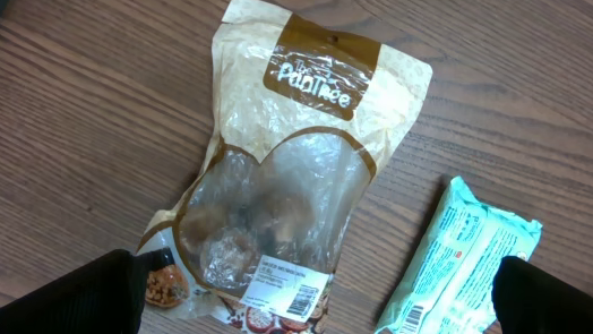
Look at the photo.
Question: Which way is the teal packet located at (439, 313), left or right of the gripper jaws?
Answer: right

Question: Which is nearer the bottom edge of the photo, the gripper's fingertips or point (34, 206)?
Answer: The gripper's fingertips.

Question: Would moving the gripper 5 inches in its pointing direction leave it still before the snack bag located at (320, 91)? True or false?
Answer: True.

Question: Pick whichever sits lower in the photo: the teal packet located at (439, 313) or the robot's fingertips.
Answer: The teal packet located at (439, 313).

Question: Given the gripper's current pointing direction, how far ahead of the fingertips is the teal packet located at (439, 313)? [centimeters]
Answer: 11.1

